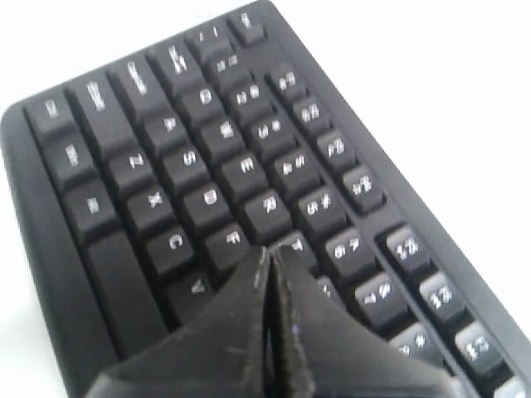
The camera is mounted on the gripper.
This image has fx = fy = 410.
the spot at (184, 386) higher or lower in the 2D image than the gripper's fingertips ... lower
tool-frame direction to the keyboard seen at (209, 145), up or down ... up
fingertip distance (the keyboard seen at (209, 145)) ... 2.8 inches
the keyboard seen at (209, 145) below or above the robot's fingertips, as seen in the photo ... above
